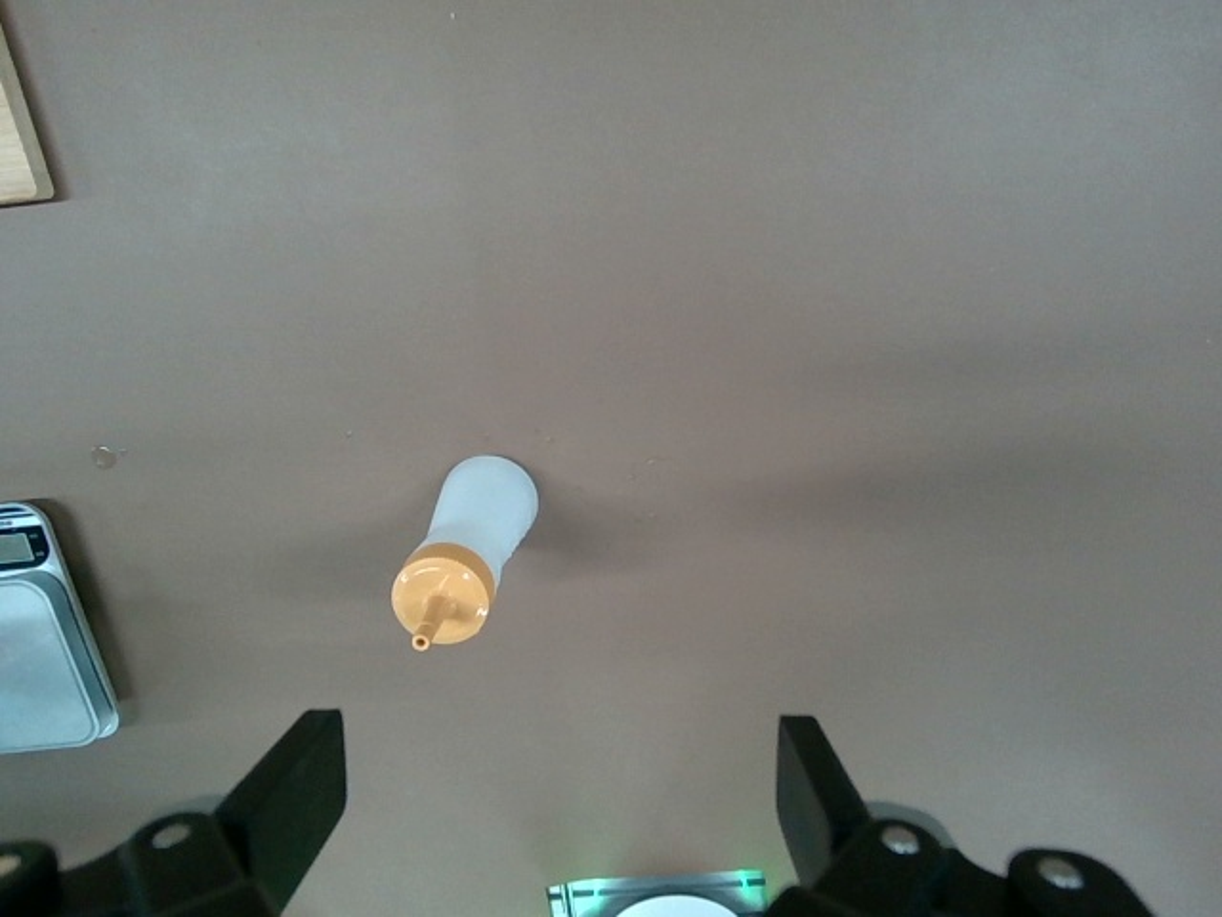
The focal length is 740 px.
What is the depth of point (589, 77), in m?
0.46
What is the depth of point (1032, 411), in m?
0.52
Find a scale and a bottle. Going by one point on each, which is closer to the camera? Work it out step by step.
Scale: at (58, 696), depth ≈ 56.2 cm
Bottle: at (443, 593), depth ≈ 39.5 cm
Depths: 39.5 < 56.2
Closer: bottle
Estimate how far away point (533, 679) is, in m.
0.60
